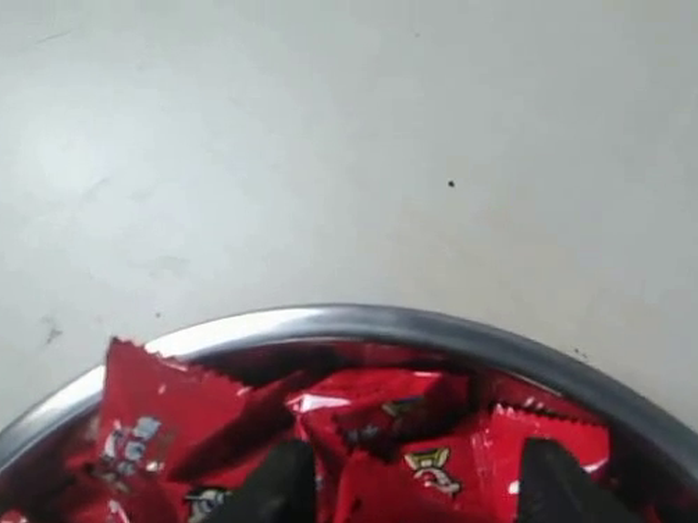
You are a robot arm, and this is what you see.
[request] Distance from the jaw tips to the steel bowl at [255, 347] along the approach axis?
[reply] Close to 0.038 m.
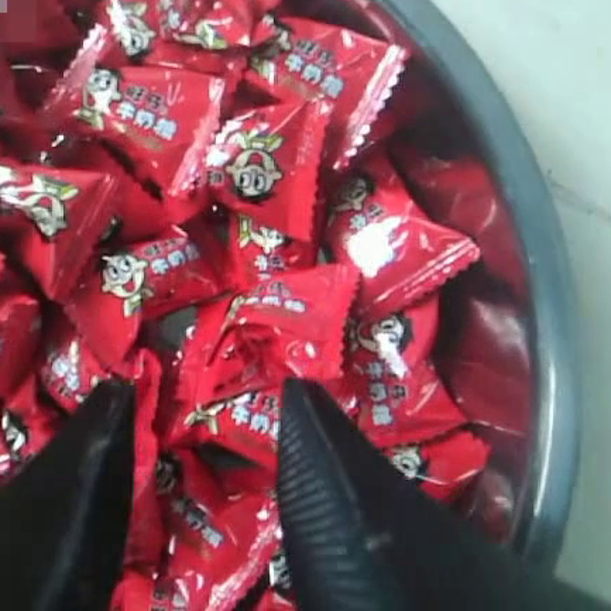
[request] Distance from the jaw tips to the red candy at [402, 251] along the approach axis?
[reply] Close to 0.046 m.
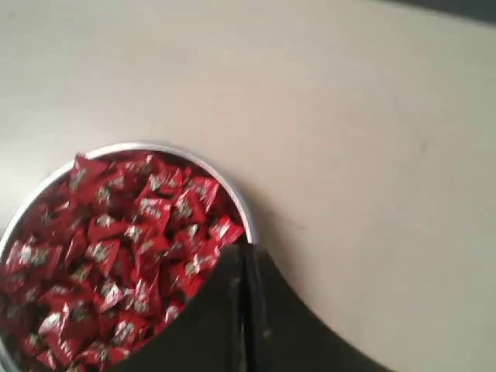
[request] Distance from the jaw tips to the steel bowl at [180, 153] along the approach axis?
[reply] Close to 0.234 m.
